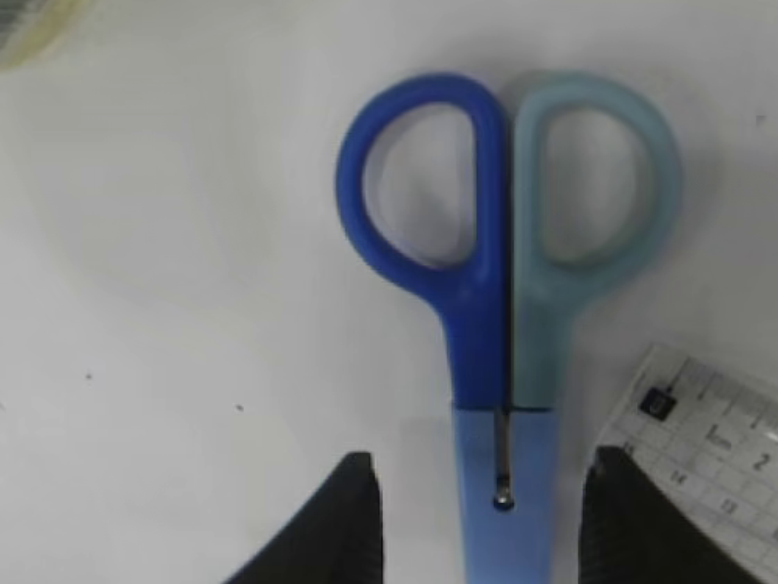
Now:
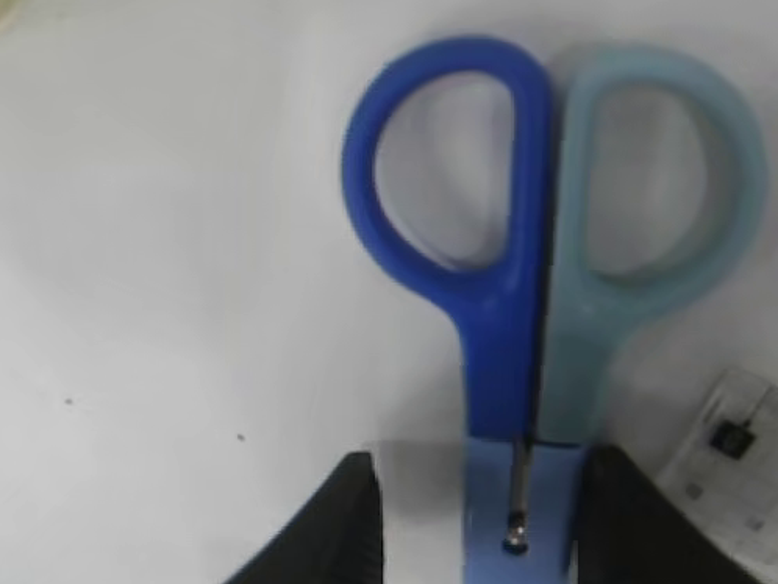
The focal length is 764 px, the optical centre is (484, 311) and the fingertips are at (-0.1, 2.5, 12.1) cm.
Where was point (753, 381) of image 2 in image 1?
[674, 354]
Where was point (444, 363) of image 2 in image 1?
[425, 345]
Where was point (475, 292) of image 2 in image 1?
[452, 285]
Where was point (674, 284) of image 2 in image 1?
[613, 269]
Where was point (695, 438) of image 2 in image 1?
[627, 403]
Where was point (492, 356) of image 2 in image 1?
[471, 339]
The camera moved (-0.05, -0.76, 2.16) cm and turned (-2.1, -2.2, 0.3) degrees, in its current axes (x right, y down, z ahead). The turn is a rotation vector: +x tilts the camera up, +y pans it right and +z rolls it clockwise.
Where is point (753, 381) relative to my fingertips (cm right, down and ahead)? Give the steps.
Match in image 1: (674, 354)
Lens distortion: small
With the camera's turn undone = (674, 354) rotated by (2.1, 2.2, -0.3) degrees = (705, 325)
Disparity in y = 325 - 381 = -56 px
Pixels from centre = 325 - 311 = 14 px
Depth = (focal length × move down - pixels from centre × move ahead) / disparity = (764 × (-0.76) - 14 × 2.16) / (-56) = (-580.64 - 30.24) / (-56) = -610.88 / (-56) = 10.9 cm
Right of the camera = (x - centre x) × depth / focal length = (753 - 484) × 10.9 / 764 = 3.8 cm
Down from the camera = (y - centre y) × depth / focal length = (381 - 311) × 10.9 / 764 = 1.0 cm
From the fingertips = (right, down, depth) - fingertips = (3.8, 1.0, 10.9) - (-0.1, 2.5, 12.1) = (3.9, -1.5, -1.2) cm
Between the fingers? no
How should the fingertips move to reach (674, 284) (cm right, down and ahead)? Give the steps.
Match in image 1: (613, 269)
Lens distortion: small
With the camera's turn undone = (613, 269) rotated by (2.1, 2.2, -0.3) degrees = (643, 240)
Disparity in y = 240 - 284 = -44 px
Pixels from centre = 240 - 311 = -71 px
Depth = (focal length × move down - pixels from centre × move ahead) / disparity = (764 × (-0.76) - (-71) × 2.16) / (-44) = (-580.64 - (-153.36)) / (-44) = -427.28 / (-44) = 9.7 cm
Right of the camera = (x - centre x) × depth / focal length = (674 - 484) × 9.7 / 764 = 2.4 cm
Down from the camera = (y - centre y) × depth / focal length = (284 - 311) × 9.7 / 764 = -0.3 cm
From the fingertips = (right, down, depth) - fingertips = (2.4, -0.3, 9.7) - (-0.1, 2.5, 12.1) = (2.5, -2.8, -2.4) cm
Between the fingers? no
